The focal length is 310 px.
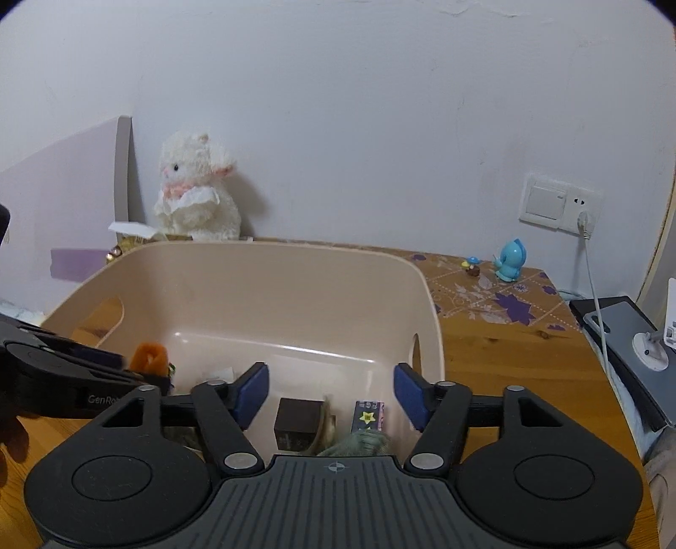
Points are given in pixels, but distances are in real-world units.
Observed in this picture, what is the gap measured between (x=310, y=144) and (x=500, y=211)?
1.157 ft

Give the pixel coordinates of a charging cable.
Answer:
(591, 286)

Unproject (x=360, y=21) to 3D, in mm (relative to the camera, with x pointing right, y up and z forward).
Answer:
(37, 441, 378)

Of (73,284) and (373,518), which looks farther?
(73,284)

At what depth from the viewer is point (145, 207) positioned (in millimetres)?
612

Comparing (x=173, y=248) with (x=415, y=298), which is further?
(x=173, y=248)

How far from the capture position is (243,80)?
1.497ft

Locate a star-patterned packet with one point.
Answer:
[368,416]

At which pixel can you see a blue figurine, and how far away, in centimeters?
[511, 259], 45.8 centimeters

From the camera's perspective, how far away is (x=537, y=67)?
35.2 centimetres

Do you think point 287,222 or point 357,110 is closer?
point 357,110

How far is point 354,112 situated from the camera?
1.520 ft

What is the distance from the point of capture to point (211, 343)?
1.117ft

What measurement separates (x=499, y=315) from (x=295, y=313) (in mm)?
277

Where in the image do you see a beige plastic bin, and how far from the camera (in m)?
(262, 248), 0.288 m

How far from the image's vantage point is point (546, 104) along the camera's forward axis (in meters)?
0.38

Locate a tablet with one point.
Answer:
[621, 333]

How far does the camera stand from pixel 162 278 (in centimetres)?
31.7

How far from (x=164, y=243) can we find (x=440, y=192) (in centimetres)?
43.1

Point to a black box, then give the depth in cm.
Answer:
(297, 422), 21.1 cm

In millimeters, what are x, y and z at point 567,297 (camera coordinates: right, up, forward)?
(464, -18, 513)

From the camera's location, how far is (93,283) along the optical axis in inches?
9.46

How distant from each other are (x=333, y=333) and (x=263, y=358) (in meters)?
0.08
